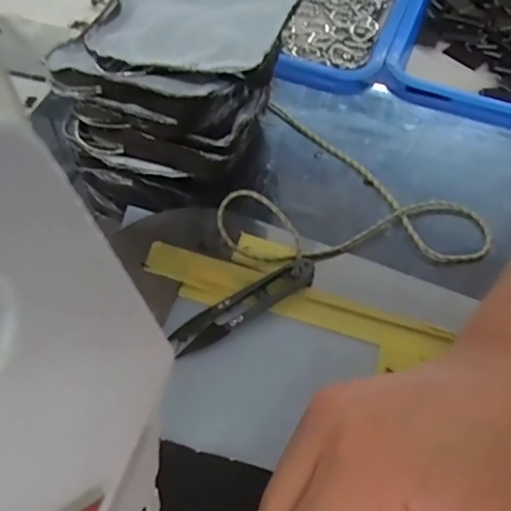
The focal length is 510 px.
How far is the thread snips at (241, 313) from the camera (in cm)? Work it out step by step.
Endpoints: (173, 348), (314, 264)
Actual span ≈ 10.4 cm
Apparent span = √((314 − 173)² + (348 − 264)²) = 164 px
Depth = focal length × actual span ÷ apparent span = 510 × 10.4 ÷ 164 = 32.3 cm
